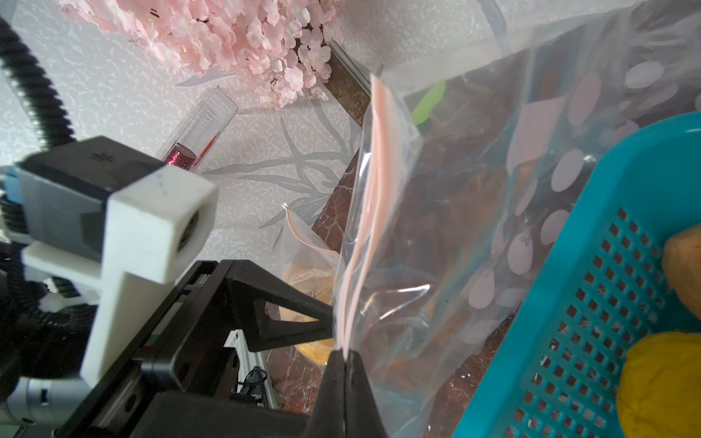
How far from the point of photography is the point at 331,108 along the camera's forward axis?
2.460 ft

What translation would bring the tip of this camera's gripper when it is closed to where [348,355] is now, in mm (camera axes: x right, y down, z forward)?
(1, -6, -7)

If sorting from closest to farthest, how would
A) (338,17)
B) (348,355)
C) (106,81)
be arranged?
(348,355)
(338,17)
(106,81)

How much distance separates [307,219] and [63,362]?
0.663 meters

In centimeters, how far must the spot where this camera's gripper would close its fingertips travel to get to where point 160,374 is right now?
8.2

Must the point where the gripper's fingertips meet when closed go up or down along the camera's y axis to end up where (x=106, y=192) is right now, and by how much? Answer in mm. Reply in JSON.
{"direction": "up", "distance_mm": 58}

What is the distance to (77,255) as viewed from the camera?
0.261 feet

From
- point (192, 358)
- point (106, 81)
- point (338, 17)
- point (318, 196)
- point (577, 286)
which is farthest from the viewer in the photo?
point (318, 196)

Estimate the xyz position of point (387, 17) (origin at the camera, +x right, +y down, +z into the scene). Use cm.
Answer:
(9.9, -41.9, 54.2)

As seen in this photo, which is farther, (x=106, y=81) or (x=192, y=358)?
(x=106, y=81)

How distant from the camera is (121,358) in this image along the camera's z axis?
0.108 metres

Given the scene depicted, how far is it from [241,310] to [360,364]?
0.351ft

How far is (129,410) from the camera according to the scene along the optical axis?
10.0 centimetres

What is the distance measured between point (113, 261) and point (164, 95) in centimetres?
65.9

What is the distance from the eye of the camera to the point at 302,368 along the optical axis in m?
0.433

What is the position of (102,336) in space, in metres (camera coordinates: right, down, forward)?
(-0.093, 0.042, 0.095)

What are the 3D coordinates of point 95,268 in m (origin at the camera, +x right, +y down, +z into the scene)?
(-0.082, 0.015, 0.082)

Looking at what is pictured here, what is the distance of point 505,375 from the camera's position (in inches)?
5.40

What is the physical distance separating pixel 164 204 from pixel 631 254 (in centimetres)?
24.6

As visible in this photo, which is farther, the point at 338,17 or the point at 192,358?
the point at 338,17

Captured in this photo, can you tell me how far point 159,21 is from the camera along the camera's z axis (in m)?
0.344

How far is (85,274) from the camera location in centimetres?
8.1

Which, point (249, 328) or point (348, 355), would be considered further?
point (249, 328)

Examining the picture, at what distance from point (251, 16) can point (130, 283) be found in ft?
1.370

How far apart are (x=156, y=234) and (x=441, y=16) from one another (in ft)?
1.968

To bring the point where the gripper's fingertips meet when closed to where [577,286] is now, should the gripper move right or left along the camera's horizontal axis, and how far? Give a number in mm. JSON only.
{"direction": "right", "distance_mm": 134}

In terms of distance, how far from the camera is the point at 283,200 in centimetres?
73.5
